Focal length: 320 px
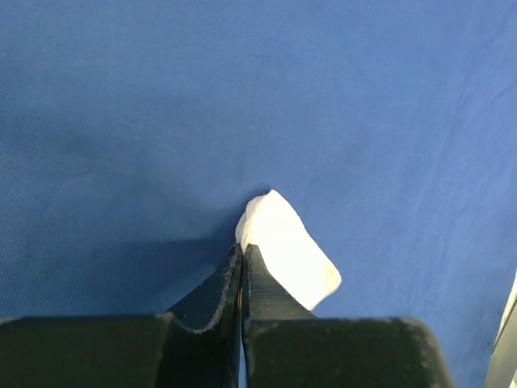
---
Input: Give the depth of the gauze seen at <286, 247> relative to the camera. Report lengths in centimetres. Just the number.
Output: 16.5
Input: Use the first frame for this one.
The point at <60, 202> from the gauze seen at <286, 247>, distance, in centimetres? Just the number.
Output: 10.3
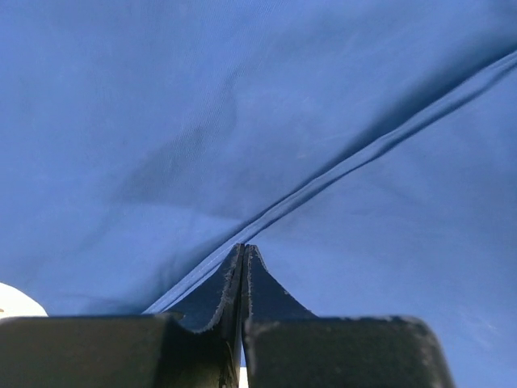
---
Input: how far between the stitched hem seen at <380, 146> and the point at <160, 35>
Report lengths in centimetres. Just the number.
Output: 10.5
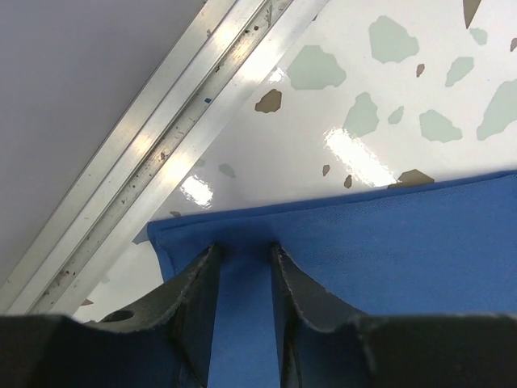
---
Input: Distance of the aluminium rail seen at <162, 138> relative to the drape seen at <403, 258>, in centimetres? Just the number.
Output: 12.6
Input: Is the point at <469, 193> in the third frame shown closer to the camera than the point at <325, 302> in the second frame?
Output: Yep
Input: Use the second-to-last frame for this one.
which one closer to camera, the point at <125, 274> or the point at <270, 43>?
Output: point at <270, 43>
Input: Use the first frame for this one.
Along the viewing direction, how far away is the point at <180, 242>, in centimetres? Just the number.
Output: 13.6
